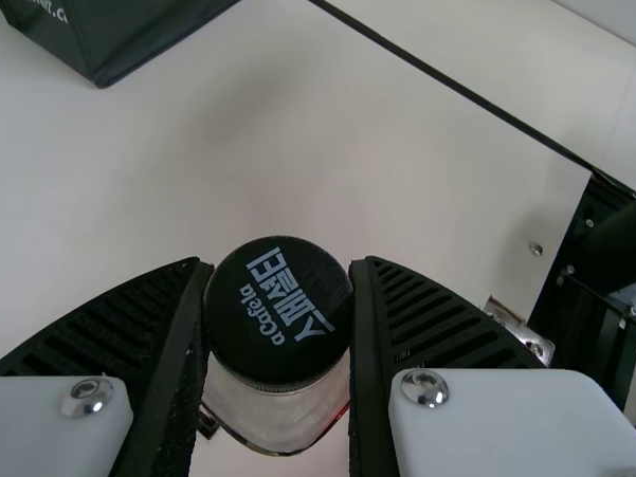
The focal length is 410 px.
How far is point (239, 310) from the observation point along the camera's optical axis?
0.11m

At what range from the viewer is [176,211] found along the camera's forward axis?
361 millimetres

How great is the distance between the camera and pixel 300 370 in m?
0.10

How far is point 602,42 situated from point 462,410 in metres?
0.74

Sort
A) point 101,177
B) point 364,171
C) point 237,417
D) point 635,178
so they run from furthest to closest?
point 635,178
point 364,171
point 101,177
point 237,417

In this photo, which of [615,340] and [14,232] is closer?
[14,232]

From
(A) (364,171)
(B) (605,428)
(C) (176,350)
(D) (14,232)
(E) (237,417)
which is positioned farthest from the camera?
(A) (364,171)

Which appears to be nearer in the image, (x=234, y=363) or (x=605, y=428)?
(x=605, y=428)

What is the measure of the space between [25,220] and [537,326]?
0.45 m

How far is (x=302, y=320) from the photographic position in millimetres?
105

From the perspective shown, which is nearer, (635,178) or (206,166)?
(206,166)

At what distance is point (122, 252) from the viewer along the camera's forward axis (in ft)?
1.10

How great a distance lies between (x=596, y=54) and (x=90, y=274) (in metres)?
0.70

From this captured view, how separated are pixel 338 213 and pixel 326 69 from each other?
190mm

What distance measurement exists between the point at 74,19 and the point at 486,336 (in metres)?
0.42

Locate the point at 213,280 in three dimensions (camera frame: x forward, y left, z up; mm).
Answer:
(110, 28, -11)

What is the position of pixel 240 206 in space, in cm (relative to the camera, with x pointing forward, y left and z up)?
(37.4, 7.0, 2.9)

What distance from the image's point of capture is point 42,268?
1.048 ft

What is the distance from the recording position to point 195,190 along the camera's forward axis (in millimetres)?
373

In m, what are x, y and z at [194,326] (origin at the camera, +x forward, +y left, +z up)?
(0.095, 0.029, -0.020)

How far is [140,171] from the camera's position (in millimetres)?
371

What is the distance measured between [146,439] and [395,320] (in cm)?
5.6

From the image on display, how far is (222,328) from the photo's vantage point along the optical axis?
0.342 feet
